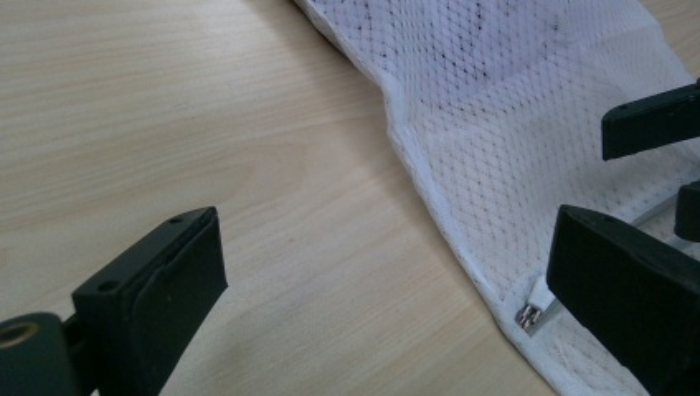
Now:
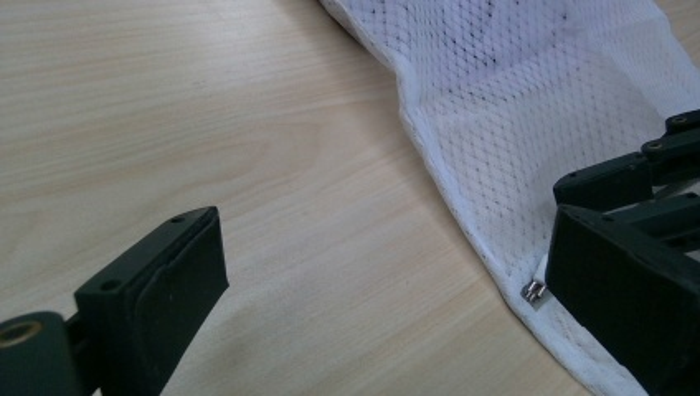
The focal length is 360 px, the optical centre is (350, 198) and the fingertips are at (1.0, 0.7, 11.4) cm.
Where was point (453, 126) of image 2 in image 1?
[443, 144]
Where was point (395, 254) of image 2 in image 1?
[385, 281]
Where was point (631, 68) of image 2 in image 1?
[624, 79]
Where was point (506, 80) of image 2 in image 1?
[497, 94]
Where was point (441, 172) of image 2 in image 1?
[431, 192]
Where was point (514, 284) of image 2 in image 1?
[508, 309]
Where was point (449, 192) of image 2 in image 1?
[440, 213]
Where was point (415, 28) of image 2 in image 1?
[402, 45]
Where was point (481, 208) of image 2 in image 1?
[473, 230]
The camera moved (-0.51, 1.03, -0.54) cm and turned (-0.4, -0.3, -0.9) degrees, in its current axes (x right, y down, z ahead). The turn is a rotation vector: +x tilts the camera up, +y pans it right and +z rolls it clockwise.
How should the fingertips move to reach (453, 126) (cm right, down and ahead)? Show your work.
In image 1: (443, 144)
Lens distortion: small
Without the rotation = (443, 144) rotated by (0.4, 0.3, 0.9) degrees = (446, 143)
Parallax in y = 143 - 126 = 17 px
Pixels from centre = 143 - 198 = -55 px
Depth = (focal length · move down - pixels from centre · move ahead) / parallax = (360 · 1.03 - (-55) · (-0.54)) / 17 = (370.8 - 29.7) / 17 = 341.1 / 17 = 20.1 cm
Right of the camera = (x - centre x) · depth / focal length = (453 - 350) · 20.1 / 360 = 5.8 cm
Down from the camera = (y - centre y) · depth / focal length = (126 - 198) · 20.1 / 360 = -4.0 cm
Offset = (right, down, depth) - fingertips = (5.8, -4.0, 20.1) - (1.0, 0.7, 11.4) = (4.8, -4.7, 8.7) cm
Between the fingers? no
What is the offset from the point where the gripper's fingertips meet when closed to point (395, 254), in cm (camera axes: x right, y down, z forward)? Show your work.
In image 1: (385, 281)
Lens distortion: small
Without the rotation = (385, 281) rotated by (0.4, 0.3, 0.9) degrees = (386, 279)
Parallax in y = 279 - 254 = 25 px
Pixels from centre = 279 - 198 = 81 px
Depth = (focal length · move down - pixels from centre · move ahead) / parallax = (360 · 1.03 - 81 · (-0.54)) / 25 = (370.8 - (-43.74)) / 25 = 414.54 / 25 = 16.6 cm
Right of the camera = (x - centre x) · depth / focal length = (395 - 350) · 16.6 / 360 = 2.1 cm
Down from the camera = (y - centre y) · depth / focal length = (254 - 198) · 16.6 / 360 = 2.6 cm
Offset = (right, down, depth) - fingertips = (2.1, 2.6, 16.6) - (1.0, 0.7, 11.4) = (1.1, 1.9, 5.2) cm
Between the fingers? no
